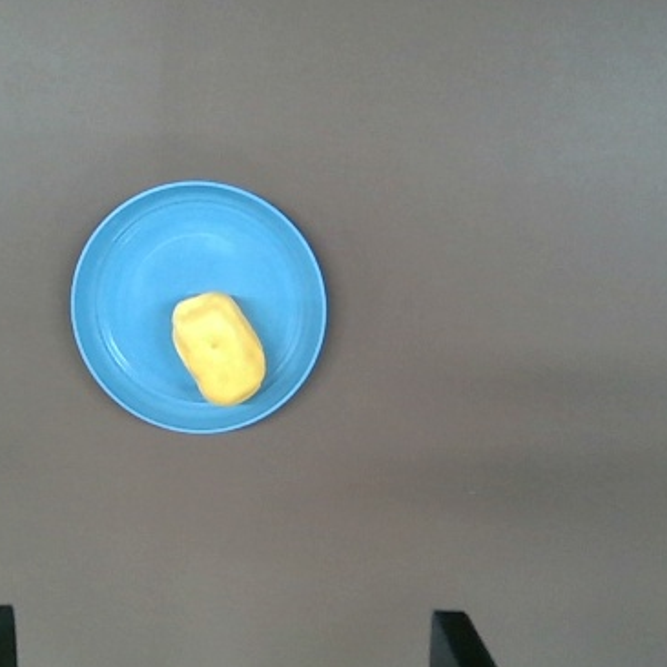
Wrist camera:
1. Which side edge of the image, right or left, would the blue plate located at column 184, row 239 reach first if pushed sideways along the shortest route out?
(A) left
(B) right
A
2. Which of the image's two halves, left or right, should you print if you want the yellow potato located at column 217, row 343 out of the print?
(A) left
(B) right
B
